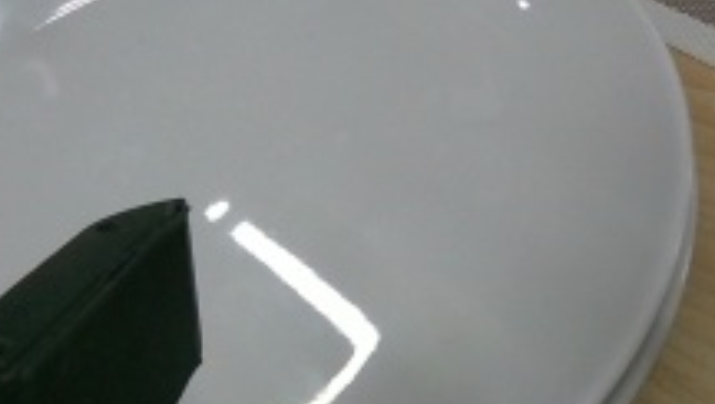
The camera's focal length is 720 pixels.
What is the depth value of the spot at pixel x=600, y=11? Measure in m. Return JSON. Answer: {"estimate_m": 0.172}
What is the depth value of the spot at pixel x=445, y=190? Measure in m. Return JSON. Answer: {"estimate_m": 0.167}
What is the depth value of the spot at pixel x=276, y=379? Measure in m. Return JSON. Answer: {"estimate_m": 0.144}
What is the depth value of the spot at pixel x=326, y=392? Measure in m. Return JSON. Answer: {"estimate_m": 0.140}
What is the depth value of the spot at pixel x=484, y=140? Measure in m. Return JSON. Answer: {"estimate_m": 0.173}
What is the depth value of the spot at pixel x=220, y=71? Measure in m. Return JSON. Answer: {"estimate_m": 0.202}
